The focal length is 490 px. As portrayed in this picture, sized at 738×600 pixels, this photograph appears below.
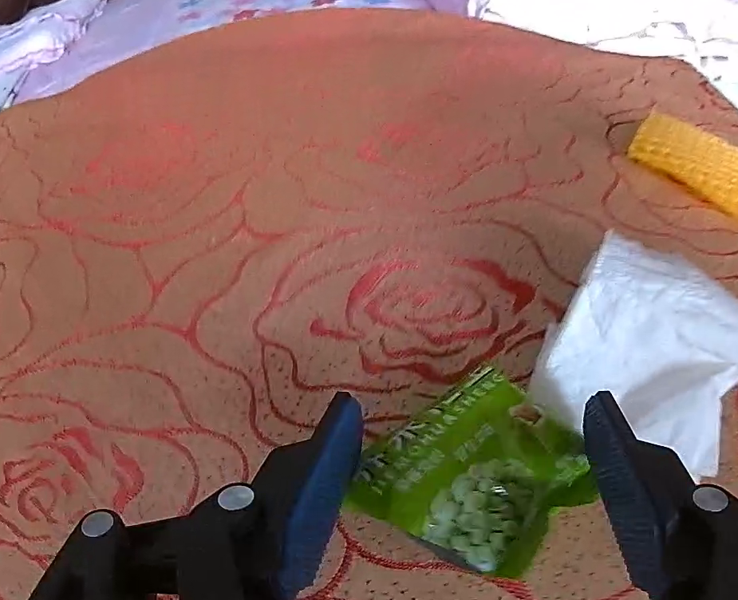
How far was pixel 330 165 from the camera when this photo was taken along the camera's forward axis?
0.706 feet

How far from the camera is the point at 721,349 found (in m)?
0.111

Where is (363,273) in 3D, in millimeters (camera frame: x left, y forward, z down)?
(2, 174, -9)

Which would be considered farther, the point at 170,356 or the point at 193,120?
the point at 193,120

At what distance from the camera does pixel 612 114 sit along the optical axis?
24.6 centimetres

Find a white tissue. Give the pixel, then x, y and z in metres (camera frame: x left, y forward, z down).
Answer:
(646, 344), at (-0.075, 0.118, 0.013)

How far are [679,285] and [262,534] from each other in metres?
0.125

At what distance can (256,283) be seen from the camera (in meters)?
0.173

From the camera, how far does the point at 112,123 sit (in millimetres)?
255

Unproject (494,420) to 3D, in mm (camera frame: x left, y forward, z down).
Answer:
(-29, 113, 29)

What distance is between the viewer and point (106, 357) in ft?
0.509

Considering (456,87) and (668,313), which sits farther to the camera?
(456,87)

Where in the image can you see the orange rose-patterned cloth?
(151, 232)

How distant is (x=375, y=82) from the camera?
10.50 inches

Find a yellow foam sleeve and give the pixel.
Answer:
(702,164)

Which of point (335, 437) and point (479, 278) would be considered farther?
point (479, 278)

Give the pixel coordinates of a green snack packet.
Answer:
(471,483)

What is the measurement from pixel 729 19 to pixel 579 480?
2.928 feet

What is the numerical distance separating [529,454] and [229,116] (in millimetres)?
226

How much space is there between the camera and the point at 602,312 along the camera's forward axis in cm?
12.3

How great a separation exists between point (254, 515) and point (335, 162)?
170mm
